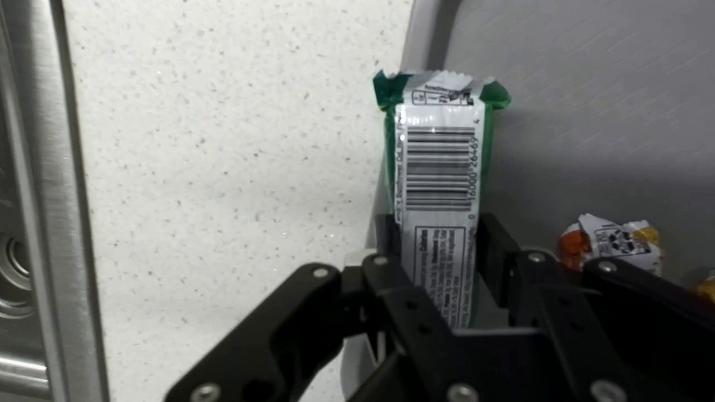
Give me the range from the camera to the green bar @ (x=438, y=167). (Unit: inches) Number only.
6.0

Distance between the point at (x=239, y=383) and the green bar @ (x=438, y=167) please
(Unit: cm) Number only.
10.2

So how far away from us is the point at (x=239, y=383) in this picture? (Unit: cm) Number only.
7.9

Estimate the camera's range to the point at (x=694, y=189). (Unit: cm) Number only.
20.0

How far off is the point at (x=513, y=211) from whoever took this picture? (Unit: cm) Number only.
21.5

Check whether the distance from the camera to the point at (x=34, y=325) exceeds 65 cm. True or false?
false

